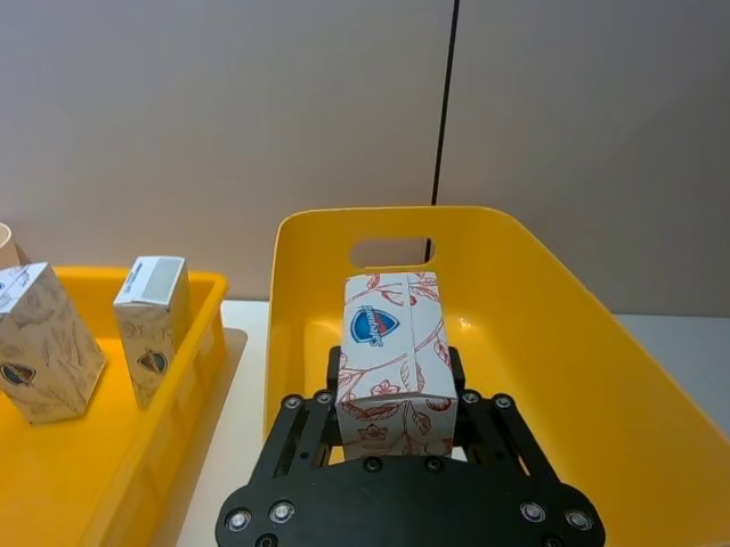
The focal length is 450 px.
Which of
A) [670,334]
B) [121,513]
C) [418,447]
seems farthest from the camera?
[670,334]

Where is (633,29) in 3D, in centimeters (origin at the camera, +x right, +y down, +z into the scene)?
(19.6, -18.0, 32.7)

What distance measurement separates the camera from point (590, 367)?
28.4cm

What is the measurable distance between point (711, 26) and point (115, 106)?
461 mm

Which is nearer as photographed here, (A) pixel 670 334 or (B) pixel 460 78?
(B) pixel 460 78

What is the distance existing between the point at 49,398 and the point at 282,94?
0.28 m

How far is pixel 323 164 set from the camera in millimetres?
390

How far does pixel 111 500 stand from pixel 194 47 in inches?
12.26

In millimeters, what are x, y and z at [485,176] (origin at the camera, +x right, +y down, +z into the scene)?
(104, -86, 393)

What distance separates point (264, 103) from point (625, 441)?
34.7cm

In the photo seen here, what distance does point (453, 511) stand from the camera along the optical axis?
0.11 m

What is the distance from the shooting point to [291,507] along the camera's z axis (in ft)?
0.36

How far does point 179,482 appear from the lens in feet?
0.95

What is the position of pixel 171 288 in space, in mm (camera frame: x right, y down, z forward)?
(-132, 11, 303)

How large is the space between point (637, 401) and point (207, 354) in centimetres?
28.7

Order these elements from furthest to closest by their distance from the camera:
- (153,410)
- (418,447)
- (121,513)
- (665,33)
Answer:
(665,33) → (153,410) → (121,513) → (418,447)

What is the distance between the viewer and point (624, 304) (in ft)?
1.52

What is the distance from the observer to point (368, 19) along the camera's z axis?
33.0 cm

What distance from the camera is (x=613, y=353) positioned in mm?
264

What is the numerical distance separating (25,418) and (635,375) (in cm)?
40.0

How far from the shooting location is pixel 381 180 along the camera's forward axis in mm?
397

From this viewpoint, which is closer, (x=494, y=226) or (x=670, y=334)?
(x=494, y=226)

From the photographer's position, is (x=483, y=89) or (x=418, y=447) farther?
(x=483, y=89)
